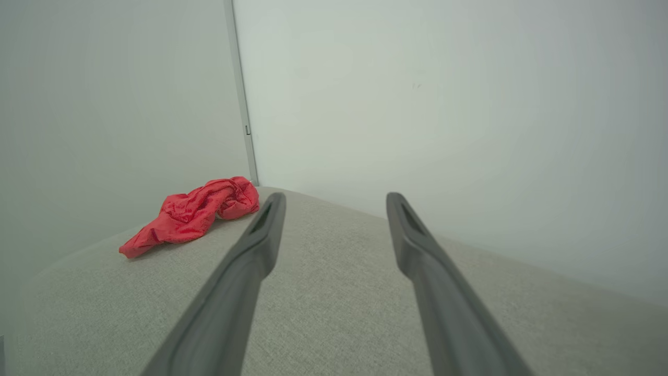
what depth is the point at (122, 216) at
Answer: 71.2 cm
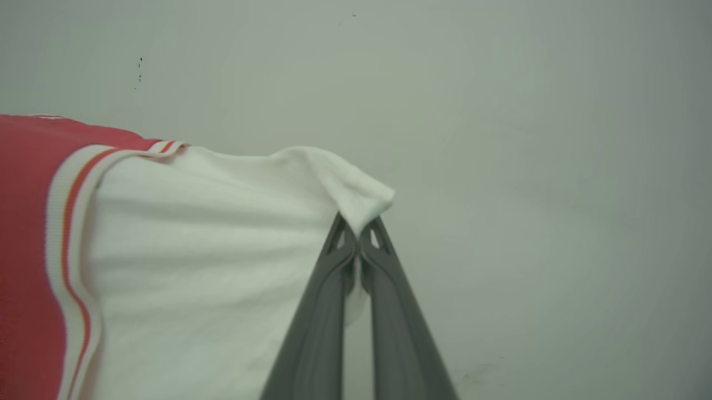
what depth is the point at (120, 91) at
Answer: 38.9 cm
